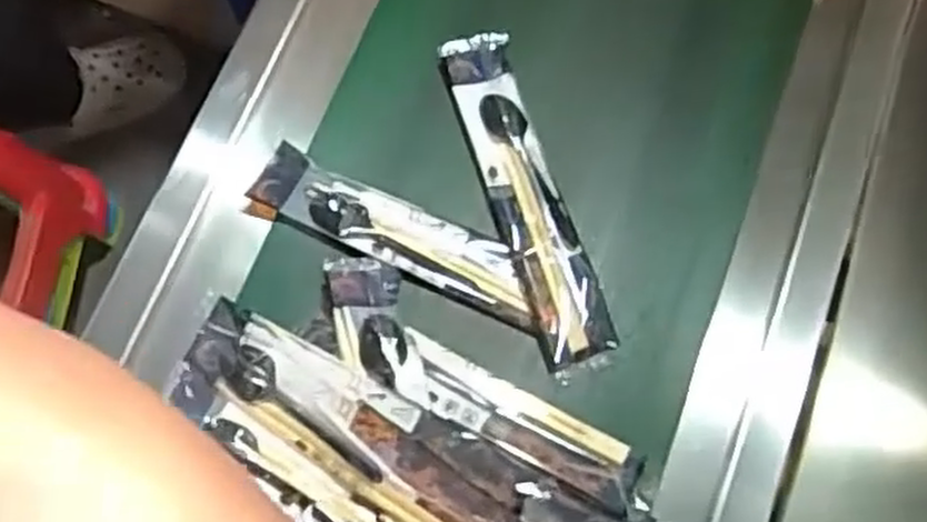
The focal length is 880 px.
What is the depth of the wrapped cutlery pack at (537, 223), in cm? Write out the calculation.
Edges: (466, 37), (586, 361)
True size ~ 23.2 cm
Apparent size = sqrt((586 - 466)**2 + (361 - 37)**2) = 346 px
Depth = focal length * true size / apparent size = 880 * 23.2 / 346 = 59.0 cm
